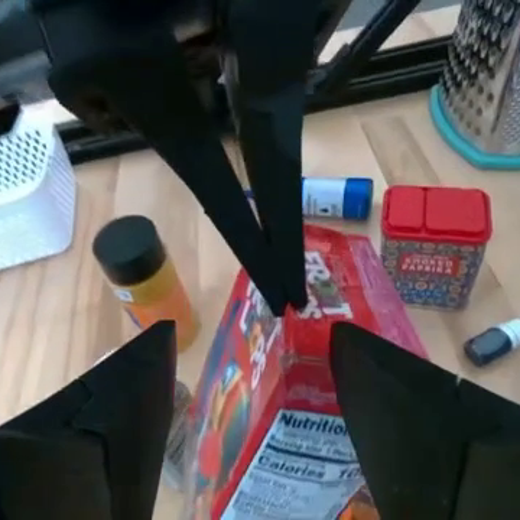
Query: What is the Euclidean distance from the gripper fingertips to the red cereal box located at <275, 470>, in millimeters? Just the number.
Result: 40
